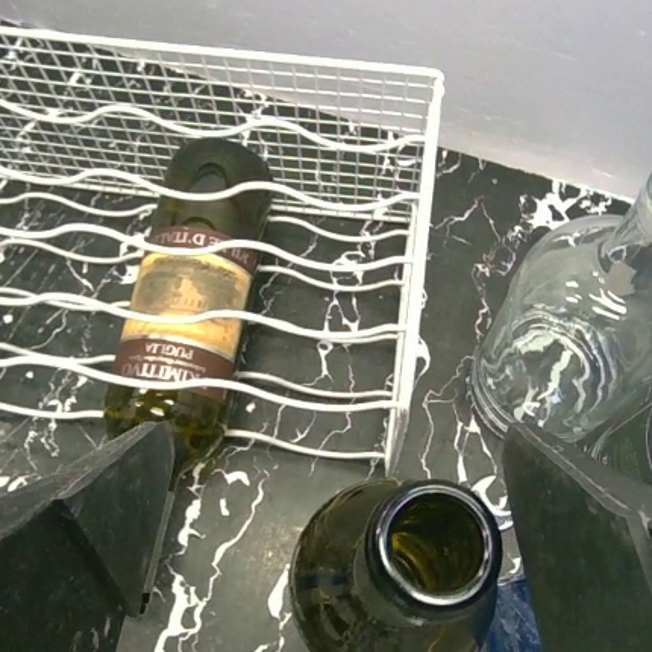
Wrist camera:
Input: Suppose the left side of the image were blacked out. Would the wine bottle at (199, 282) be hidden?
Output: Yes
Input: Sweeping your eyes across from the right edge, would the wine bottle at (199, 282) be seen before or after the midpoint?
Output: After
